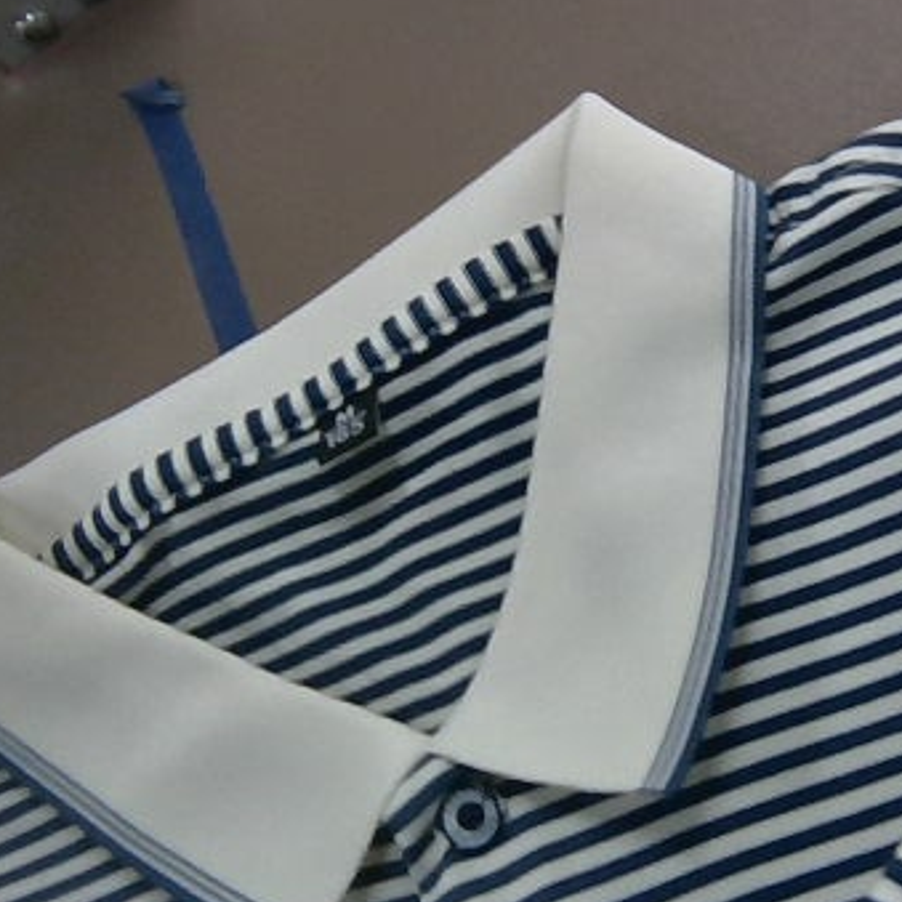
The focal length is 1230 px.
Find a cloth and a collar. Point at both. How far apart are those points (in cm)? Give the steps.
Cloth: at (844, 629), depth ≈ 21.0 cm
Collar: at (240, 783), depth ≈ 23.3 cm
Offset across the image ≈ 11.5 cm
Depth offset = 23.3 - 21.0 = 2.3 cm
Total distance = sqrt(offset across the image^2 + depth offset^2) = sqrt(11.5^2 + 2.3^2) = 11.7 cm
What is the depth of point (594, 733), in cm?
21.2
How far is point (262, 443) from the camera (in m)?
0.250
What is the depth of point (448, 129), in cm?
26.7
